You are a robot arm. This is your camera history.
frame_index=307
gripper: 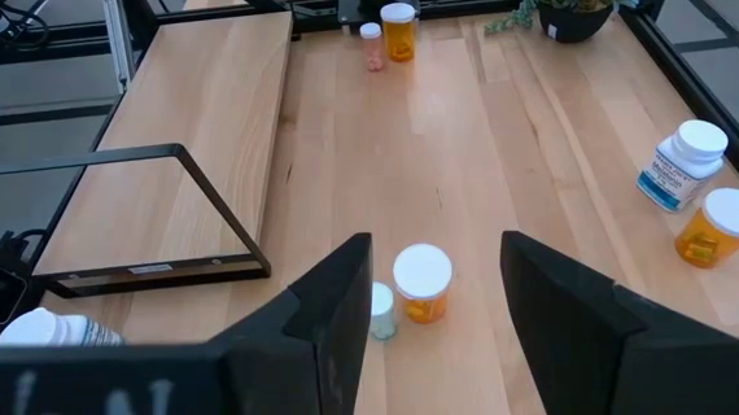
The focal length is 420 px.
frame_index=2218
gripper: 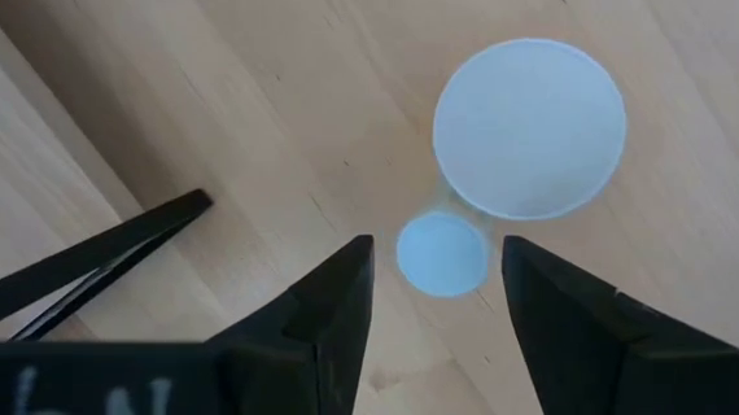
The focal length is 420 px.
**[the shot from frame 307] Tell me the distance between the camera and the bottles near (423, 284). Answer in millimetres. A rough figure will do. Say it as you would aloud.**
Three hundred seventeen millimetres.

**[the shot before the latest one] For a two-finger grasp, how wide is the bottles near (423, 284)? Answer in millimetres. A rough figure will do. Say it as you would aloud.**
Forty-two millimetres.

